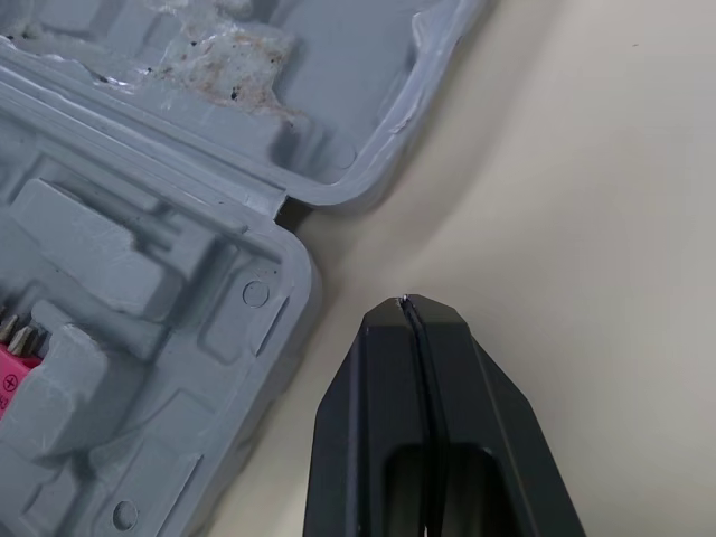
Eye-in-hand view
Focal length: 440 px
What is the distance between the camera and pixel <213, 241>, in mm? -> approx. 124 mm
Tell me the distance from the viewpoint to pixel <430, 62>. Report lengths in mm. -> approx. 109 mm
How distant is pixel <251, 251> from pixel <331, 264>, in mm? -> approx. 22 mm
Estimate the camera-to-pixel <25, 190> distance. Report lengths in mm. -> approx. 134 mm
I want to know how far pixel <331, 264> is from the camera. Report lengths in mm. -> approx. 122 mm
